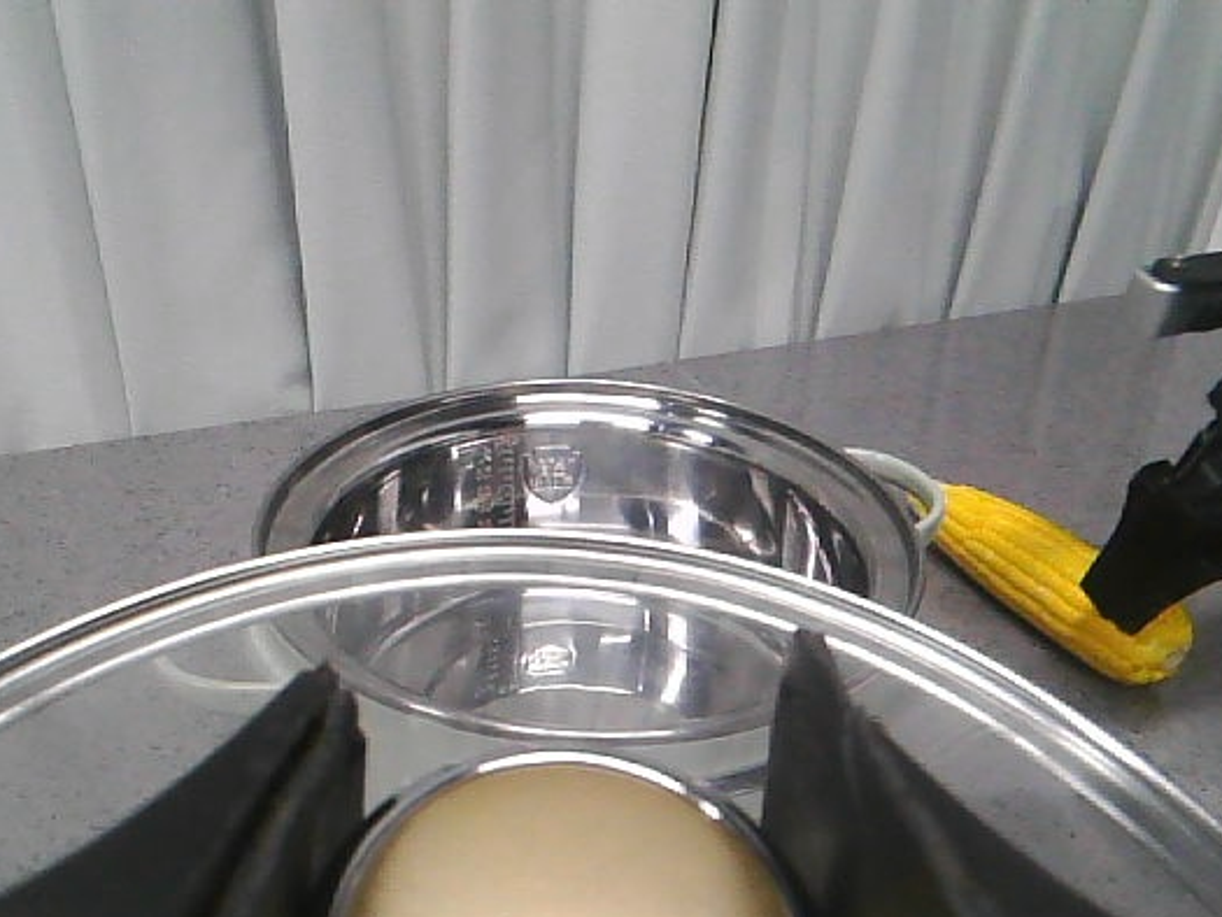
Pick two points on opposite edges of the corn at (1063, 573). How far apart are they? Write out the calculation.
Actual size ≈ 4.9 cm
Edges: (1031, 623), (1085, 542)
Apparent size = √((1085 - 1031)² + (623 - 542)²) = 97 px
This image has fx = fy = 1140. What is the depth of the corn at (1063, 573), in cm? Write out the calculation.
Distance from the camera = focal length · actual size / apparent size = 1140 · 4.9 / 97 = 57.6 cm
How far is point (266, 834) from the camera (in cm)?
8.8
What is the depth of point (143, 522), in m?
0.650
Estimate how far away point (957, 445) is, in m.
0.778
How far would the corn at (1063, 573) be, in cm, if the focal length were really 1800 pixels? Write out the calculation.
Distance from the camera = focal length · actual size / apparent size = 1800 · 4.9 / 97 = 90.9 cm
